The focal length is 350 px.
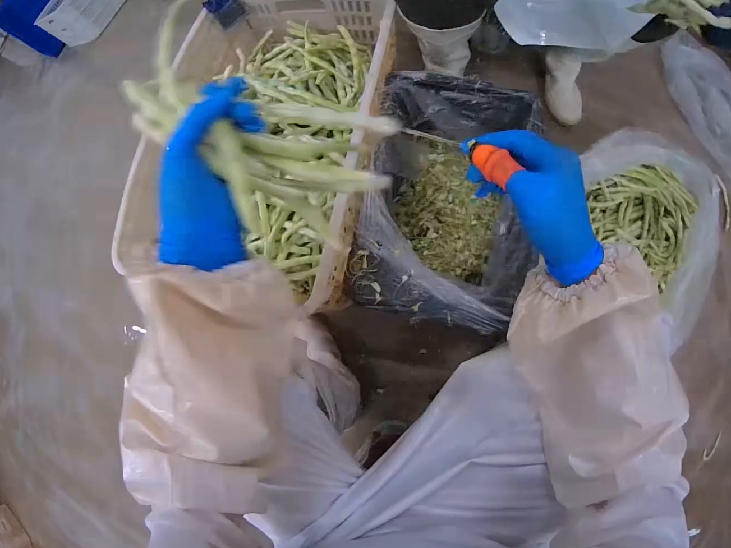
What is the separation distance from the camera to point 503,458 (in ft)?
1.028

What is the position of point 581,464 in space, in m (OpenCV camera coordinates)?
(0.196, 0.169, 0.228)

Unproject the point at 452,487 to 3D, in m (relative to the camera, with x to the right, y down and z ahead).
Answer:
(0.100, 0.239, 0.324)

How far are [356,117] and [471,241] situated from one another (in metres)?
0.440

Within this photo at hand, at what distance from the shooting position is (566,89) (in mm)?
630

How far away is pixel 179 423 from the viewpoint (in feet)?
0.689

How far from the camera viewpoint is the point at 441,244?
625 mm

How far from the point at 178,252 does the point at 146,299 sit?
0.137 ft

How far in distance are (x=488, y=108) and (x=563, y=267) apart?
0.461m

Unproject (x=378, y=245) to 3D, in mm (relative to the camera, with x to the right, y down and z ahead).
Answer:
(19, -43, 513)

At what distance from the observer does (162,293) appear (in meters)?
0.179

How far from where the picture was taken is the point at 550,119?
73.8cm

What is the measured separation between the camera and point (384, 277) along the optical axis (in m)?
0.506

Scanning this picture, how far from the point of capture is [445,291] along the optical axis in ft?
1.658

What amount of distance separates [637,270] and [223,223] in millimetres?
298

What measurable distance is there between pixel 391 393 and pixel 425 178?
446 mm

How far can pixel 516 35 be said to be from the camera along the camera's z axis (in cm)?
45.7
